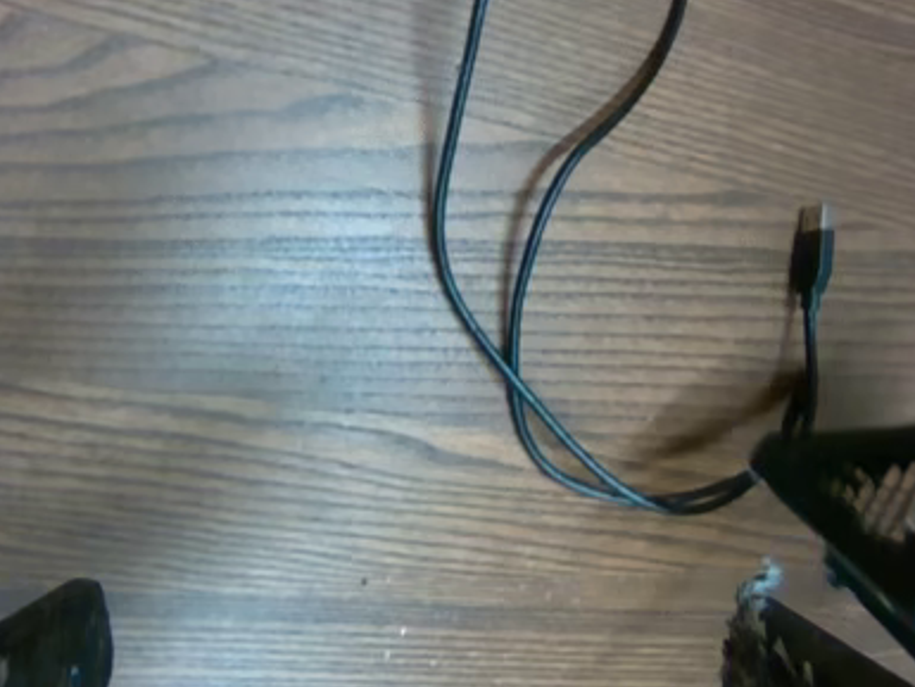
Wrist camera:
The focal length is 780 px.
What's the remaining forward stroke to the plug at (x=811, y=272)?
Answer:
10.5 in forward.
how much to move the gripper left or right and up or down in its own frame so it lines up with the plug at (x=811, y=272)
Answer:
Go 7.0 in to the right and 2.0 in down.
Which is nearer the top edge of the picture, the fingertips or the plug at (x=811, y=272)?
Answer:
The plug at (x=811, y=272) is nearer the top of the picture than the fingertips.
